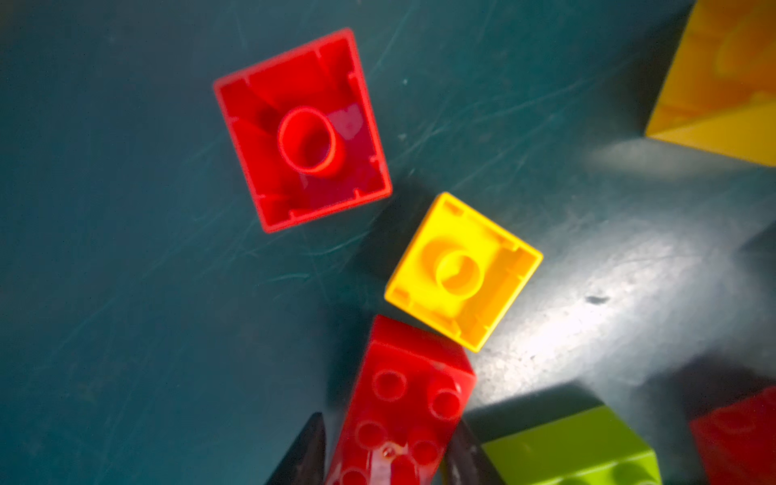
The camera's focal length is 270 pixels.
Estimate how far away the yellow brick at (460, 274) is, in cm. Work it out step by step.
Physical size ≈ 3.3 cm
Endpoints: (410, 242), (510, 305)
Size in the image = √((510 − 410)² + (305 − 242)²) = 118 px
Depth = focal length × physical size ÷ size in the image = 270 × 3.3 ÷ 118 = 7.6 cm
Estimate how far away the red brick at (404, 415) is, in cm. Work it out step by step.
Physical size ≈ 3.1 cm
Endpoints: (350, 399), (454, 431)
Size in the image = √((454 − 350)² + (431 − 399)²) = 109 px
Depth = focal length × physical size ÷ size in the image = 270 × 3.1 ÷ 109 = 7.7 cm
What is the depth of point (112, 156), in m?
0.088
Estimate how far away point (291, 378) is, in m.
0.102
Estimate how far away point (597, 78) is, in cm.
7.7
